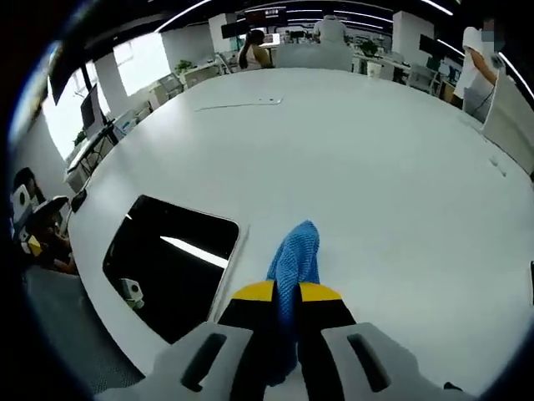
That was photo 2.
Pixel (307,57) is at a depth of 0.793 meters.
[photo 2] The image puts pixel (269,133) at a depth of 0.306 meters.
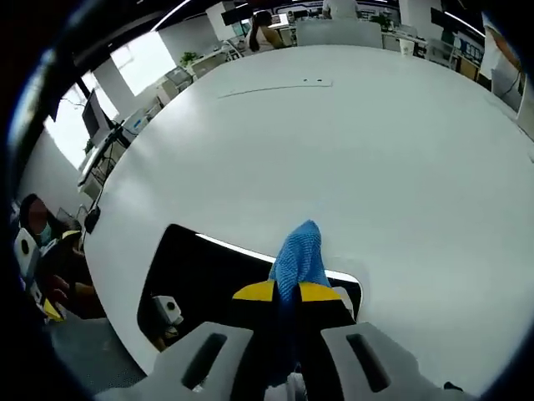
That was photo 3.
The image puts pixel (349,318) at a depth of 0.062 meters.
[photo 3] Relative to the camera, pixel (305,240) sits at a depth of 0.109 meters.
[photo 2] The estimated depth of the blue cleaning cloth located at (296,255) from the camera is 0.102 meters.
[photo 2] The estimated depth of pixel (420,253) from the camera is 0.139 meters.
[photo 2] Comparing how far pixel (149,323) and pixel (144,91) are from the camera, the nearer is pixel (149,323).
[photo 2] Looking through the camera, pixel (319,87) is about 0.487 meters away.
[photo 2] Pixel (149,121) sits 0.578 meters from the camera.
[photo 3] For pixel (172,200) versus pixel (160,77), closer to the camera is pixel (172,200).
